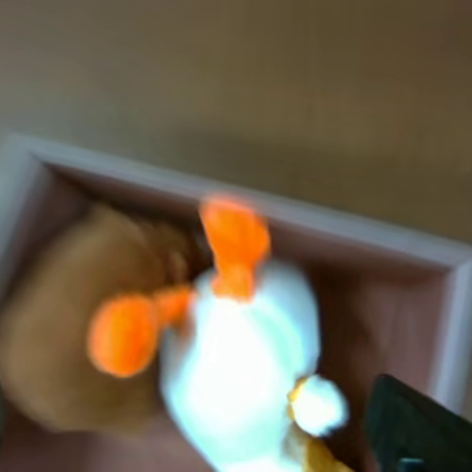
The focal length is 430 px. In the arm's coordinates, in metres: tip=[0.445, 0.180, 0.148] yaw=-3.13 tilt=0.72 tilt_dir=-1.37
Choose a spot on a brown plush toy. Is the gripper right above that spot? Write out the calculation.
Brown plush toy: at (121, 255)
Where the gripper would land: (224, 375)
Gap right in the picture ≈ -0.045 m
Gap up in the picture ≈ 0.052 m
Picture right, in the arm's axes = (cos(yaw), sin(yaw)) = (cos(-3.13), sin(-3.13)) = (-1.000, -0.012)
Picture up, in the arm's axes = (-sin(yaw), cos(yaw)) = (0.012, -1.000)
Move = gap right * picture right + gap up * picture up = -0.045 * (-1.000, -0.012) + 0.052 * (0.012, -1.000) = (0.046, -0.051) m
New position = tip + move = (0.445, 0.180) + (0.046, -0.051) = (0.491, 0.129) m
Distance to move = sqrt(0.046^2 + (-0.051)^2) = 0.069 m
Lined up (within 0.02 m)? 0.069 >= 0.02, so no
